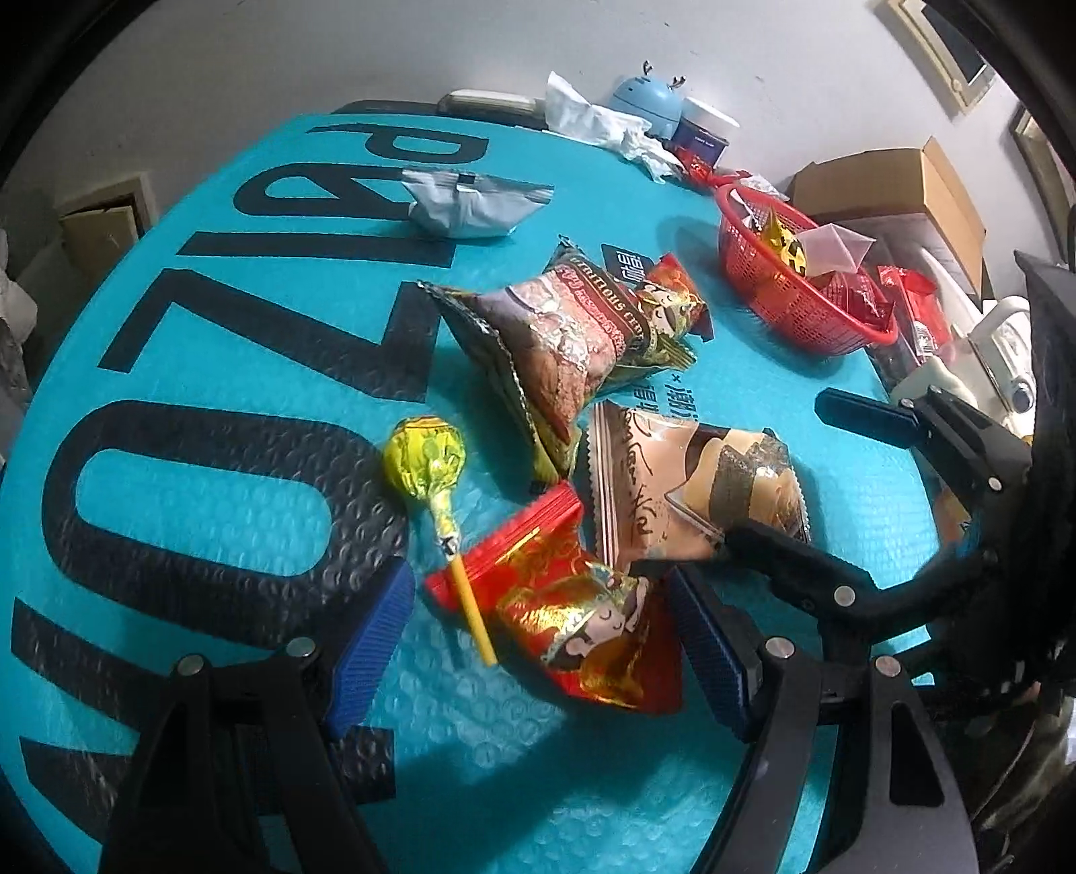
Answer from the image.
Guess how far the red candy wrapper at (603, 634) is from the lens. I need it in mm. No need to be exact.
104 millimeters.

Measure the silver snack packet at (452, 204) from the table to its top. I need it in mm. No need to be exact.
39 millimeters.

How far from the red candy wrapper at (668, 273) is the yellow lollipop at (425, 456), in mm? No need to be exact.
153 millimeters.

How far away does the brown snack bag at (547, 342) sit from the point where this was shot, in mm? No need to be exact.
120 millimeters.

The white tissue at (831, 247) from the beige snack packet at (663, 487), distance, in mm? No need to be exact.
264 millimeters.

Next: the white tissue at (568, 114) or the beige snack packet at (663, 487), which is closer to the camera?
The beige snack packet.

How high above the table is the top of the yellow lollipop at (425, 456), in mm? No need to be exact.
24 millimeters.

